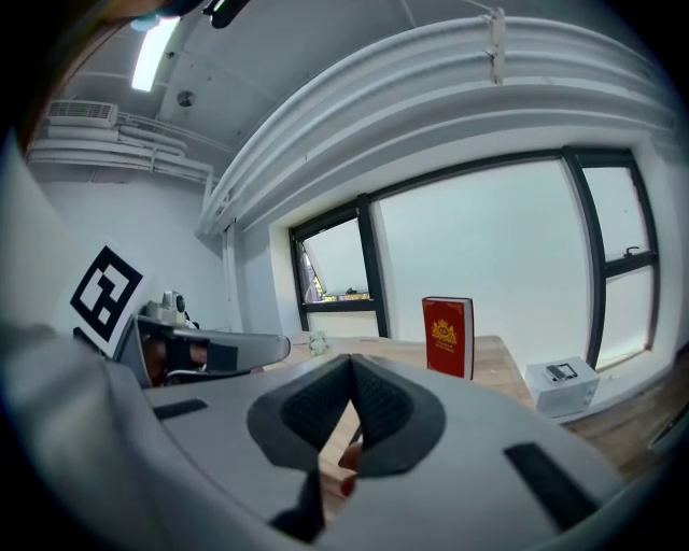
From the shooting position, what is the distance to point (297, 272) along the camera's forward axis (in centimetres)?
170.0

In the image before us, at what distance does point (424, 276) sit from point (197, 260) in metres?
2.52

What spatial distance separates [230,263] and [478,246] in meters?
2.39

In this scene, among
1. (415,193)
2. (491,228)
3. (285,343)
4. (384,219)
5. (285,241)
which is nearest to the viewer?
(285,343)

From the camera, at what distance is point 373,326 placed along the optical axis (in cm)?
130.8

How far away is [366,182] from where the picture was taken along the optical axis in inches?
42.08

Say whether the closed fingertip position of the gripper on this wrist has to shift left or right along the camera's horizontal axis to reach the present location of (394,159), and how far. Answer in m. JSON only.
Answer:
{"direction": "right", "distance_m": 0.285}

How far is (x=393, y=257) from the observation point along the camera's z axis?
123.9 cm

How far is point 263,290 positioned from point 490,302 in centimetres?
200.3

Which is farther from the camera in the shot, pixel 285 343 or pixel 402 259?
pixel 402 259

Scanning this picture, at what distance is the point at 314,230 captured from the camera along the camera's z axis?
1.56 m

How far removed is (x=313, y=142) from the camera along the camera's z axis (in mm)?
824

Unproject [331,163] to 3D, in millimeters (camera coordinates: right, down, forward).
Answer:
(-131, -827, 1074)

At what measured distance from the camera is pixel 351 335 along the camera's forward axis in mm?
1430

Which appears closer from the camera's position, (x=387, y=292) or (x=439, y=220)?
(x=439, y=220)

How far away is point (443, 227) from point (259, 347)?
1.23 metres

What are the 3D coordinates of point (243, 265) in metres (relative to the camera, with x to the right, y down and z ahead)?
(-1.344, -0.105, 1.873)

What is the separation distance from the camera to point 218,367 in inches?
3.41

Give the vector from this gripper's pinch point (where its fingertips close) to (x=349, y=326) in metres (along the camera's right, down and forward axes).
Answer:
(0.015, 0.433, 1.330)

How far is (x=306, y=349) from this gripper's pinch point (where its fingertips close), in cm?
92.4

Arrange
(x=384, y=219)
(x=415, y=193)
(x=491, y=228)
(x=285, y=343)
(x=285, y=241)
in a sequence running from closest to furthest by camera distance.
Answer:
(x=285, y=343)
(x=491, y=228)
(x=415, y=193)
(x=384, y=219)
(x=285, y=241)

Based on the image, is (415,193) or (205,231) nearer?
(415,193)

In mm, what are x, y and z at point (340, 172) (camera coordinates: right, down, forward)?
(-56, -721, 1051)

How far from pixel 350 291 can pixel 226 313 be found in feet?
5.53

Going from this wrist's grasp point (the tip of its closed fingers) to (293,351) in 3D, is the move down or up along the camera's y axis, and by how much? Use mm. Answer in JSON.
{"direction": "down", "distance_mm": 415}

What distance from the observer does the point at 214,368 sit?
85 mm

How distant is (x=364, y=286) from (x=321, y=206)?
80.3 centimetres
